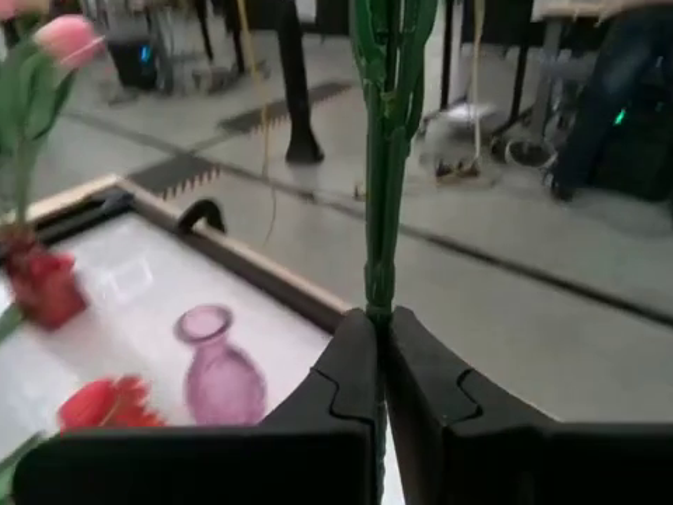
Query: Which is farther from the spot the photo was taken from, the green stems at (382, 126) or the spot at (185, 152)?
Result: The spot at (185, 152)
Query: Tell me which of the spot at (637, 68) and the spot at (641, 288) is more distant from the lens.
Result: The spot at (637, 68)
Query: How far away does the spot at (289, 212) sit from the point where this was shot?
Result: Approximately 2.37 m
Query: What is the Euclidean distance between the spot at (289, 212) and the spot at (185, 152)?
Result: Approximately 1.28 m
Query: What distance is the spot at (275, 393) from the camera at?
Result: Approximately 0.38 m
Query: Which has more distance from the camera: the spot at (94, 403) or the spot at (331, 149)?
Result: The spot at (331, 149)
